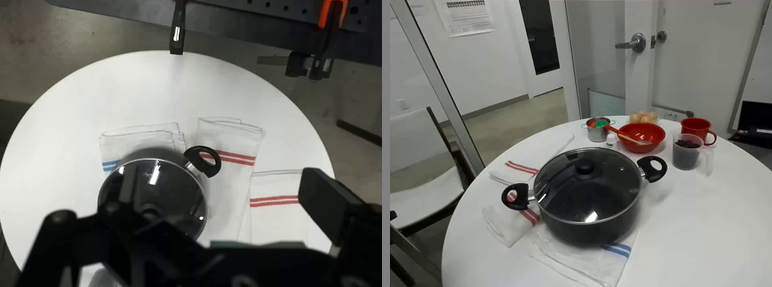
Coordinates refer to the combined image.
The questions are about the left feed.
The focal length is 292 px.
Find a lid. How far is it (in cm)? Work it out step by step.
Pixel: (167, 191)
Edge pixels: (108, 176), (206, 206)
Size in pixels = √((206 - 108)² + (206 - 176)²) = 102 px
True size ≈ 24.1 cm
Distance from the camera = focal length · true size / size in pixels = 292 · 24.1 / 102 = 69.0 cm
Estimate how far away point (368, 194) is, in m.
1.705
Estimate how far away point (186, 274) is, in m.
0.078
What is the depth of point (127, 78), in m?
0.687
